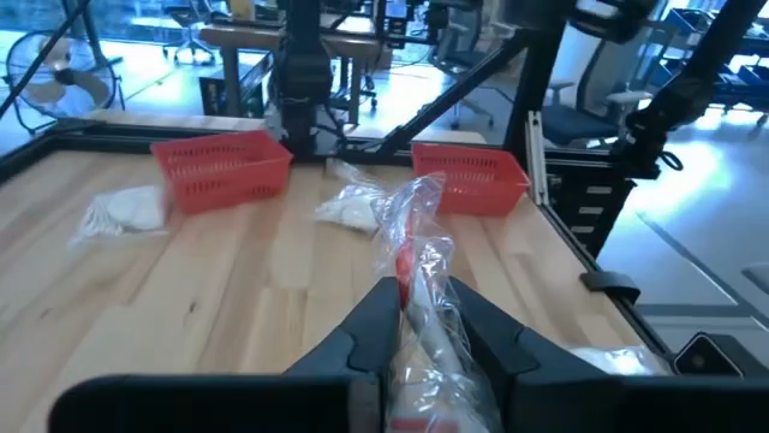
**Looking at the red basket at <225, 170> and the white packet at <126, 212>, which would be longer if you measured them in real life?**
red basket

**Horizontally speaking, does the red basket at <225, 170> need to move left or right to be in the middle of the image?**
right

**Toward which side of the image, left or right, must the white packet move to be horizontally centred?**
right

